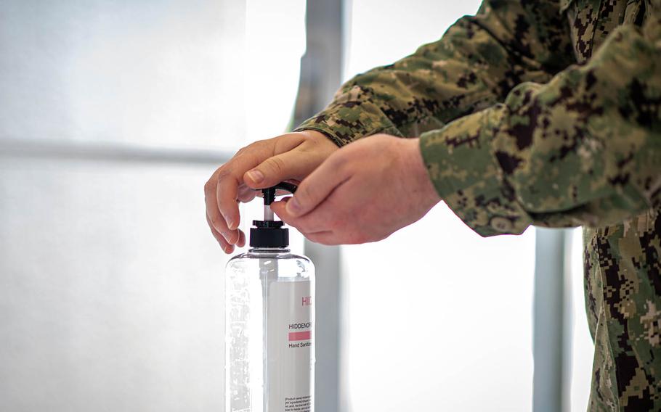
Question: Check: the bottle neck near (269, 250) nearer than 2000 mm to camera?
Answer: Yes.

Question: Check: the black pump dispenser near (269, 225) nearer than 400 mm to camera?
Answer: No.

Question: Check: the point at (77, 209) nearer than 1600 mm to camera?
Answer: Yes.

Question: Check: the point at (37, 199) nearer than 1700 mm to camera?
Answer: Yes.

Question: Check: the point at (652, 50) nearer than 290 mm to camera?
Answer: No.

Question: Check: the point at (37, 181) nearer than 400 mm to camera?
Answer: No.

